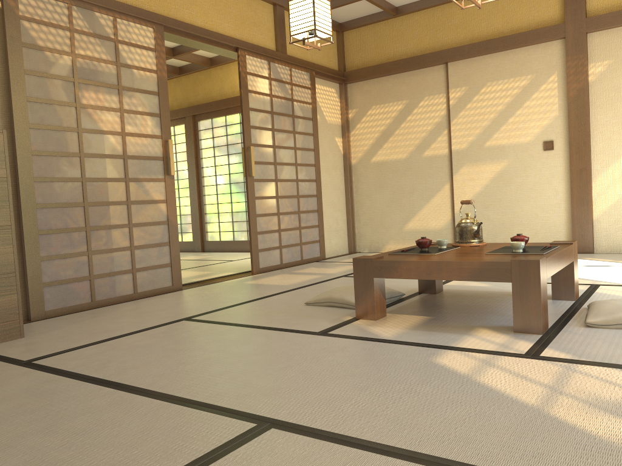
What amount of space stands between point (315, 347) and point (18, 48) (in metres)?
2.84

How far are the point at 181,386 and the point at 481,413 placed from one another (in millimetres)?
1101

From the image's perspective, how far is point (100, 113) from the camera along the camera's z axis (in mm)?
4073

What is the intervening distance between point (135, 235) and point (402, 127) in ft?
12.2

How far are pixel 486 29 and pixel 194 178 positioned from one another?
16.2 feet

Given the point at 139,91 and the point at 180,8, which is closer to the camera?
the point at 139,91

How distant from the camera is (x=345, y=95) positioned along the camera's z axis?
704cm

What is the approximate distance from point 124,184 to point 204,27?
1.85 m

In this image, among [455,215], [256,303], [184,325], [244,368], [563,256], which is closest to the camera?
[244,368]

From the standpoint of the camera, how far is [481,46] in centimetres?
597

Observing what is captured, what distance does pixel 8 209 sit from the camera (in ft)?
9.97

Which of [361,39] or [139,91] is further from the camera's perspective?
[361,39]

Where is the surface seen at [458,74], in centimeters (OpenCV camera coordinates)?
(170, -183, 622)

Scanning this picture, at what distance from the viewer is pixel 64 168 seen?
12.6 feet

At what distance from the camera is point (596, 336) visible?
7.91ft

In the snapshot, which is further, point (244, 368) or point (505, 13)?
point (505, 13)

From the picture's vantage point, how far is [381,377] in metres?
2.02

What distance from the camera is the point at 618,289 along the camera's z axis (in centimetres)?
347

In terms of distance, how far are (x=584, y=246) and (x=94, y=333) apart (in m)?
4.74

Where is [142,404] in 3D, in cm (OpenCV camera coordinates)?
(-59, 60, 189)

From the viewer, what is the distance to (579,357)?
213 cm

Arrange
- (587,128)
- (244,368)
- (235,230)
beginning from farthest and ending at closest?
(235,230) > (587,128) > (244,368)

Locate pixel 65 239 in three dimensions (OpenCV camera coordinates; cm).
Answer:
(-174, 5, 382)
